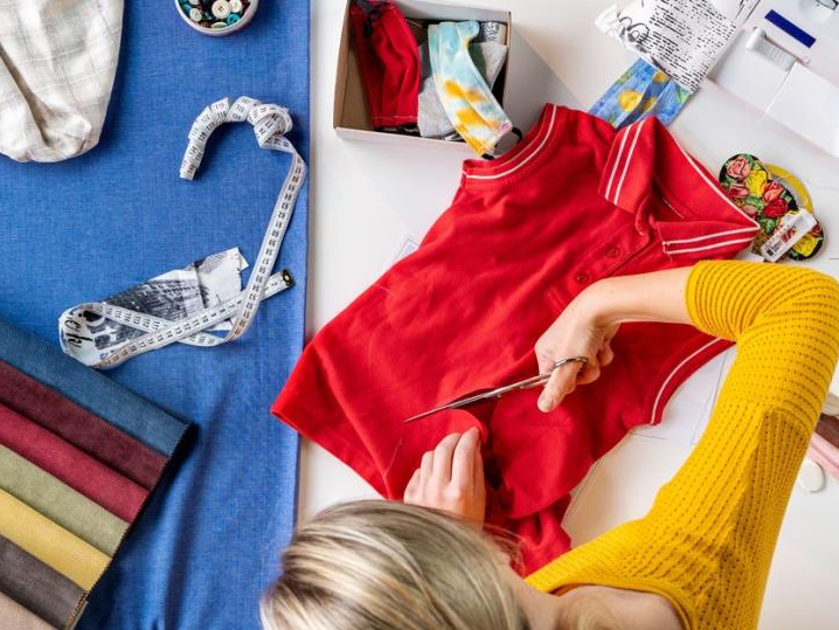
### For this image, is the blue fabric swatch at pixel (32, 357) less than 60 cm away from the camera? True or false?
False

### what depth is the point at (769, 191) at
Around 118.5 cm

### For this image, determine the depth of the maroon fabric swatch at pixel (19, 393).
Around 117.9 cm

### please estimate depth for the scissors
Around 114.2 cm

